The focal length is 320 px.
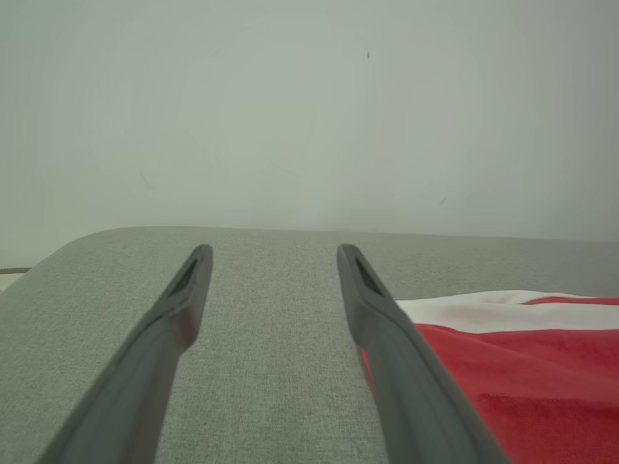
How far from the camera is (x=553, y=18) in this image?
1.609ft

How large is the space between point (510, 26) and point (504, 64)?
0.179 feet

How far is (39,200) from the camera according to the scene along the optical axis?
54.4 cm

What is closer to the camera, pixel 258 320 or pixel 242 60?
pixel 258 320

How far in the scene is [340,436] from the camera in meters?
0.19

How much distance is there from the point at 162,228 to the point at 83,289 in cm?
16.5

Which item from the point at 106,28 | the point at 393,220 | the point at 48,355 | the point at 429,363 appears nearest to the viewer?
the point at 429,363

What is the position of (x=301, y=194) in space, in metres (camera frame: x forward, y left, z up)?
(0.580, 0.016, 0.068)

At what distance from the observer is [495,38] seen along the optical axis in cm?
49.6

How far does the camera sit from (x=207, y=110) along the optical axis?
19.87 inches

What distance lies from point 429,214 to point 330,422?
1.609 ft

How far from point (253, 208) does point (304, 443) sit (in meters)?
0.44

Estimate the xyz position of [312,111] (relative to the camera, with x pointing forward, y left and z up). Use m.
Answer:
(0.519, -0.004, 0.200)

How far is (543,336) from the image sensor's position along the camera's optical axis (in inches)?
9.73

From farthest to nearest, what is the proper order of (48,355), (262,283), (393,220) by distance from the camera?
(393,220) → (262,283) → (48,355)

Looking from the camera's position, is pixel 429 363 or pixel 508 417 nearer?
pixel 429 363

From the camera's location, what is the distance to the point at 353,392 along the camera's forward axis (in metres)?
0.22

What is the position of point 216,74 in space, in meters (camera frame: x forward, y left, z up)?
(0.484, 0.148, 0.254)

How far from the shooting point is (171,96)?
49.0cm

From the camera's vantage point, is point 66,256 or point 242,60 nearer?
point 66,256

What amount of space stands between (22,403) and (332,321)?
230 millimetres

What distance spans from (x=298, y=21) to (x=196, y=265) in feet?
1.63

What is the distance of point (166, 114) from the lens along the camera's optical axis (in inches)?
19.74
